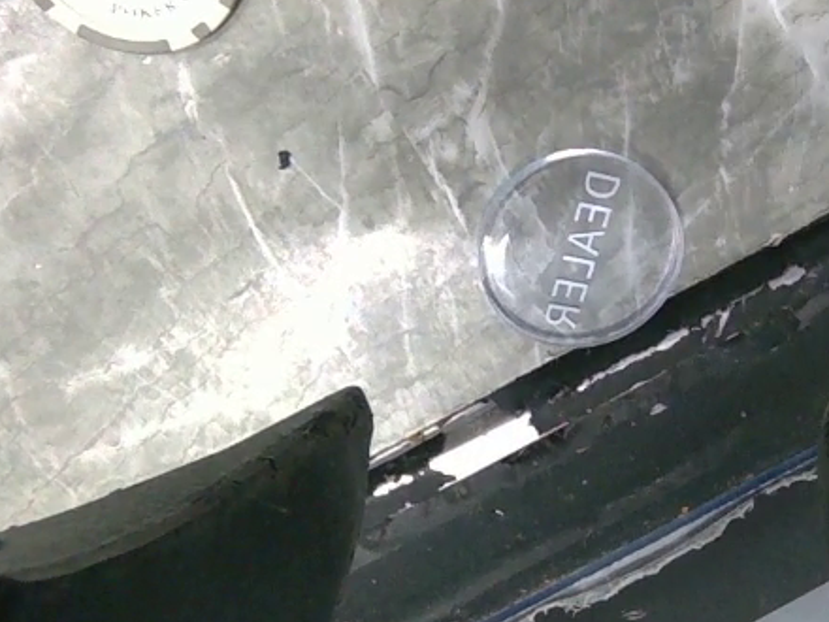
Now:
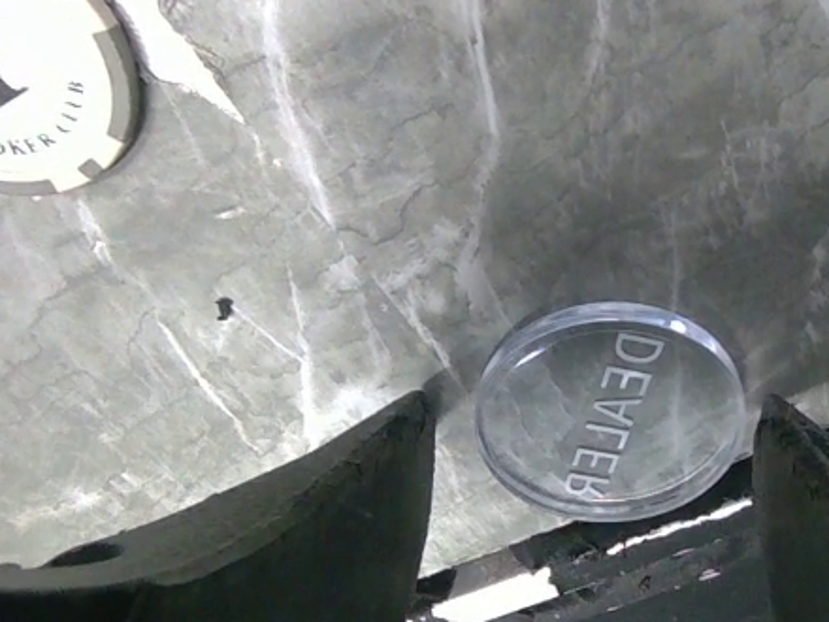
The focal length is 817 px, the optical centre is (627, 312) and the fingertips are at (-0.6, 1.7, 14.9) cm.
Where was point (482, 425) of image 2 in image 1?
[482, 262]
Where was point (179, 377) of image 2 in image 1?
[237, 228]
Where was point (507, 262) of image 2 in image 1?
[506, 116]
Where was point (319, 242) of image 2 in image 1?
[365, 99]
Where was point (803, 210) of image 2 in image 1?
[713, 72]
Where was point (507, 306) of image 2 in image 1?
[504, 154]
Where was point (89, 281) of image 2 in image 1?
[176, 137]
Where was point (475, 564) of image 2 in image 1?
[466, 413]
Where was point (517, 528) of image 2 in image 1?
[504, 370]
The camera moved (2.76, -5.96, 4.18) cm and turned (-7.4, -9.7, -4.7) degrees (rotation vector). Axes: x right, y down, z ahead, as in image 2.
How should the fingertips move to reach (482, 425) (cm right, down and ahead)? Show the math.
In image 1: (482, 262)
Lens distortion: small
Corrected for the turn = (482, 262) rotated by (7.4, 9.7, 4.7) degrees = (630, 150)
Shift in y = 150 - 425 = -275 px
Pixels from centre = 150 - 312 = -162 px
Depth = (focal length * move down - pixels from centre * move ahead) / shift = (817 * (-5.96) - (-162) * 4.18) / (-275) = (-4869.32 - (-677.16)) / (-275) = -4192.16 / (-275) = 15.2 cm
Right of the camera = (x - centre x) * depth / focal length = (482 - 627) * 15.2 / 817 = -2.7 cm
Down from the camera = (y - centre y) * depth / focal length = (425 - 312) * 15.2 / 817 = 2.1 cm
Offset = (right, down, depth) - fingertips = (-2.7, 2.1, 15.2) - (-0.6, 1.7, 14.9) = (-2.1, 0.4, 0.3) cm
Would closing now pinch that exact spot? maybe
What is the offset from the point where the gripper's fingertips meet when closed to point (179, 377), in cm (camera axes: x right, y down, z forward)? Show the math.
In image 1: (237, 228)
Lens distortion: small
Corrected for the turn = (237, 228) rotated by (7.4, 9.7, 4.7) degrees = (401, 103)
Shift in y = 103 - 377 = -274 px
Pixels from centre = 103 - 312 = -209 px
Depth = (focal length * move down - pixels from centre * move ahead) / shift = (817 * (-5.96) - (-209) * 4.18) / (-274) = (-4869.32 - (-873.62)) / (-274) = -3995.7 / (-274) = 14.6 cm
Right of the camera = (x - centre x) * depth / focal length = (179 - 627) * 14.6 / 817 = -8.0 cm
Down from the camera = (y - centre y) * depth / focal length = (377 - 312) * 14.6 / 817 = 1.2 cm
Offset = (right, down, depth) - fingertips = (-8.0, 1.2, 14.6) - (-0.6, 1.7, 14.9) = (-7.4, -0.5, -0.3) cm
Would closing now pinch that exact spot? no
